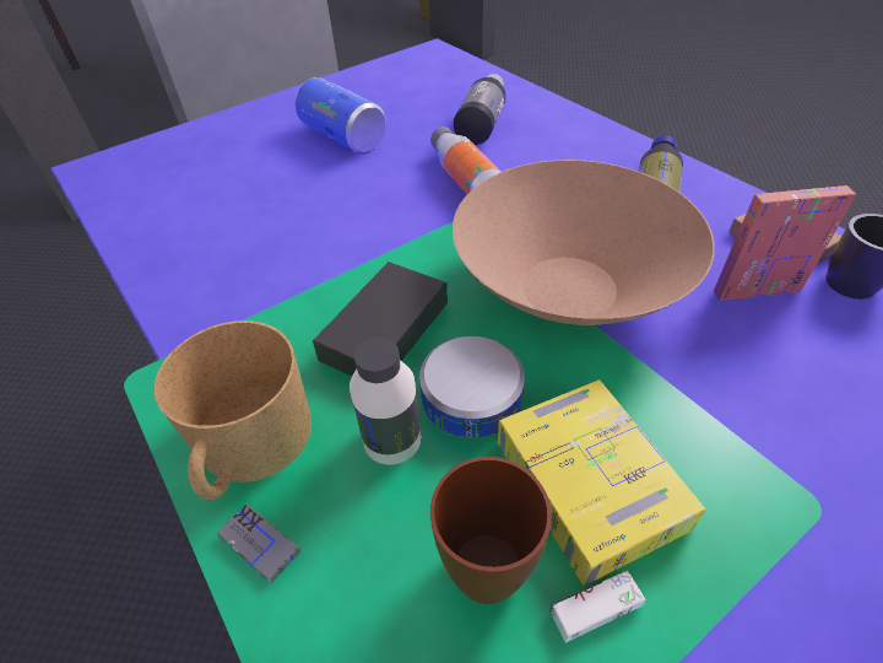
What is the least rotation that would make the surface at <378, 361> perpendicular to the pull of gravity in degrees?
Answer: Approximately 0°.
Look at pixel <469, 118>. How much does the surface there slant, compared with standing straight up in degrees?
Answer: Approximately 0°.
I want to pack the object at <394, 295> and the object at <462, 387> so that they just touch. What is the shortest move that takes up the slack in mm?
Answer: Approximately 32 millimetres.
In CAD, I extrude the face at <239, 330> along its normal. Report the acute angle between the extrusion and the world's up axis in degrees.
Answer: Approximately 87°.
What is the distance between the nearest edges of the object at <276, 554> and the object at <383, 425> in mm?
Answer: Approximately 84 millimetres.
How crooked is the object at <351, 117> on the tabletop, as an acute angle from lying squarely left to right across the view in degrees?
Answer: Approximately 46°.
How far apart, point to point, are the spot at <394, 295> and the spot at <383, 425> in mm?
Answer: Approximately 163 millimetres.
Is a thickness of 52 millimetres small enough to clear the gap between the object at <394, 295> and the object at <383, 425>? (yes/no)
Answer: No.
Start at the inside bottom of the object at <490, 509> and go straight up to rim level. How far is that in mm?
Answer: Approximately 84 millimetres.
